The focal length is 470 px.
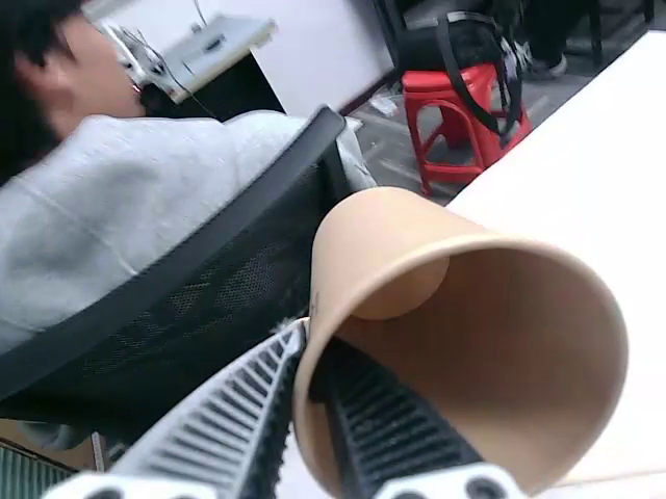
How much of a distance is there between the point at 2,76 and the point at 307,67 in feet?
5.02

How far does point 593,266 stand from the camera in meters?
0.42

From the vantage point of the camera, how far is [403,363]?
171mm

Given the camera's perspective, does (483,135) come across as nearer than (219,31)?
Yes

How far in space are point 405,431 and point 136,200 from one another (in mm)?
405

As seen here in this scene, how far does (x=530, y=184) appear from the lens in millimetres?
521

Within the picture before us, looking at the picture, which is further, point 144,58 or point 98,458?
point 144,58

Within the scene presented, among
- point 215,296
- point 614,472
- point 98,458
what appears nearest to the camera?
point 614,472

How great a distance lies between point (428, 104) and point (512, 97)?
10.73 inches

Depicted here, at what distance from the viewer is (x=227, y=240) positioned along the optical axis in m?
0.40

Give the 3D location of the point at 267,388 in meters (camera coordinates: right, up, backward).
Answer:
(-0.014, -0.030, -0.101)

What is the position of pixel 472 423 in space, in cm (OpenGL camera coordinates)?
(4.3, -5.3, -14.5)

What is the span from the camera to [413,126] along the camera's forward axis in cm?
136.8

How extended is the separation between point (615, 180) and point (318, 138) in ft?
0.99

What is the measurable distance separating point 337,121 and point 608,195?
0.28m

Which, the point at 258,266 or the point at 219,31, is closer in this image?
the point at 258,266

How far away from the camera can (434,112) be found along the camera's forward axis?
5.326 feet

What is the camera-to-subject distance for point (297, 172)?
422 millimetres

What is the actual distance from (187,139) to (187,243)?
0.13 meters

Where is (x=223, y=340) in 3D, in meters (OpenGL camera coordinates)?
(-0.127, -0.105, -0.545)

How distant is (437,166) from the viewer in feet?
4.73

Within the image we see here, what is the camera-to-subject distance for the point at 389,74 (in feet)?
6.64

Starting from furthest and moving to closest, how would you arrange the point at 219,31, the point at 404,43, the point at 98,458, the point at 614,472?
the point at 219,31 > the point at 404,43 > the point at 98,458 > the point at 614,472
